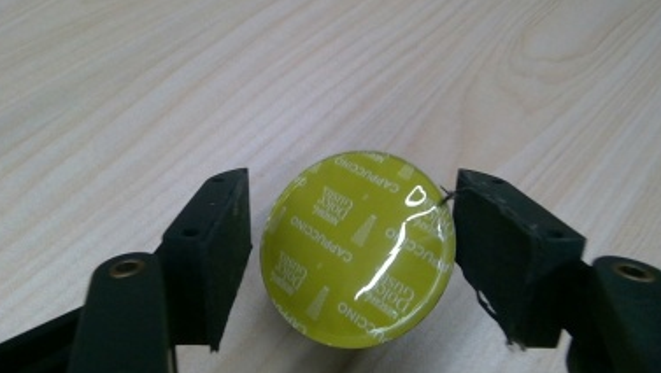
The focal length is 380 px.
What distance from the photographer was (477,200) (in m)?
0.087

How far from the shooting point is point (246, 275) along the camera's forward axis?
0.124 meters

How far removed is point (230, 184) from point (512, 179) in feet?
0.376

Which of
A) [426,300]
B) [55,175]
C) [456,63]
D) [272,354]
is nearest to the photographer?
[426,300]

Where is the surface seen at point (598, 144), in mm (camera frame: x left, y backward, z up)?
(-114, -164, 18)

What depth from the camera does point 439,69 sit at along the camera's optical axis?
17.6cm

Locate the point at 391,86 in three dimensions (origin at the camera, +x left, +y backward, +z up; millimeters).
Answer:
(-27, -169, 45)

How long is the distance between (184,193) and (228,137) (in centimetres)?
2.9

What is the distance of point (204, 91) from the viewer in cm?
16.2

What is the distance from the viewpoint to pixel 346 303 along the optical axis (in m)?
0.080

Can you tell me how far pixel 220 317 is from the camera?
76 mm

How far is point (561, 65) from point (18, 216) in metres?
0.238

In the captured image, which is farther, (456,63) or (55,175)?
(456,63)

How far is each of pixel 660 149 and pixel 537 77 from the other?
2.28 inches

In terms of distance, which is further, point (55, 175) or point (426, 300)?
point (55, 175)

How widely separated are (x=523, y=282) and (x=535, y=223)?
0.012 meters

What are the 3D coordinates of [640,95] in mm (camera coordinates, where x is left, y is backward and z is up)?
(-143, -178, 42)

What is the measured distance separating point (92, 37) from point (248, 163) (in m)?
0.103

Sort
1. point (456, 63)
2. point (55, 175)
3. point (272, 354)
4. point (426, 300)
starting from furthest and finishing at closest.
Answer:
point (456, 63)
point (55, 175)
point (272, 354)
point (426, 300)

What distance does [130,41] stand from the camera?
0.173 meters

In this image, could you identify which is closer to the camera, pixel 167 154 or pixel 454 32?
pixel 167 154

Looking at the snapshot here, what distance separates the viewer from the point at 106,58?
0.547 feet

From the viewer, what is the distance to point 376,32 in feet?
0.604
